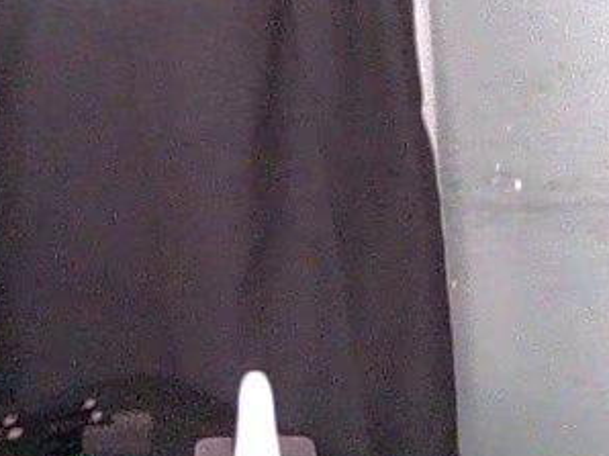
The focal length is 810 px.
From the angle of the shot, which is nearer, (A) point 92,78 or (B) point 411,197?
(A) point 92,78

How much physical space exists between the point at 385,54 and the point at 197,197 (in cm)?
25.1

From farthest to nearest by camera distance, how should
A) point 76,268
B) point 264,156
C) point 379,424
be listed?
point 379,424
point 264,156
point 76,268

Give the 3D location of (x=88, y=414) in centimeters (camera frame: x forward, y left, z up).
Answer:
(39.4, 10.6, -9.1)

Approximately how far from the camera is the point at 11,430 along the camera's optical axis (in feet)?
1.218

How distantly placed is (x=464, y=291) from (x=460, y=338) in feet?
0.177

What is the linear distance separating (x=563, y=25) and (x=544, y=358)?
0.326 m

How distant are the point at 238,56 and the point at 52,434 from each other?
538mm

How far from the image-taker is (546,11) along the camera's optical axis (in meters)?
0.782

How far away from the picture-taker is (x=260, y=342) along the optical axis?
0.883 m

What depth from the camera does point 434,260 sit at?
0.880m

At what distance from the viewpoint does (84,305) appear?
2.665 ft

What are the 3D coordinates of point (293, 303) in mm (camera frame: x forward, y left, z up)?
(887, 14, -81)

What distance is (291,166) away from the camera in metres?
0.868

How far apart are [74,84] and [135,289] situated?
0.222 metres

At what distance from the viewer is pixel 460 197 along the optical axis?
89.3 cm

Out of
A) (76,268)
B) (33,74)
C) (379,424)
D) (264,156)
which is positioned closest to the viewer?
(33,74)

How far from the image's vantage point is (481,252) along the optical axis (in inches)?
34.79

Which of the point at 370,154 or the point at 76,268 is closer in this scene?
the point at 76,268

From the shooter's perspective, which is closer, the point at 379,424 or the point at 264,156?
the point at 264,156

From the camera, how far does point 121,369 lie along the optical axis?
2.772ft

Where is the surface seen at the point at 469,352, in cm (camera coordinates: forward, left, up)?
(91.5, -17.5, -13.3)

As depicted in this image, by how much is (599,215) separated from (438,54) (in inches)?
9.37
